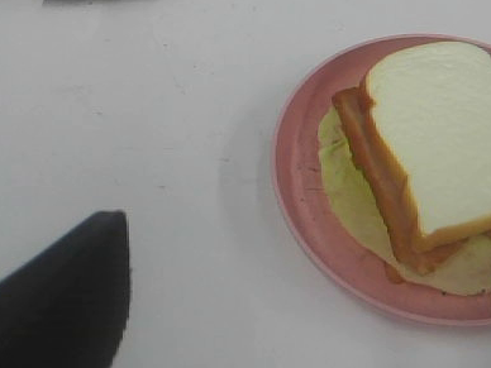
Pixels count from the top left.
Operator: how far to the round pink plate seen at (304, 190) from the fingertips
In centimetres, please. Tell me briefly.
Robot: About 28.1 cm straight-line.
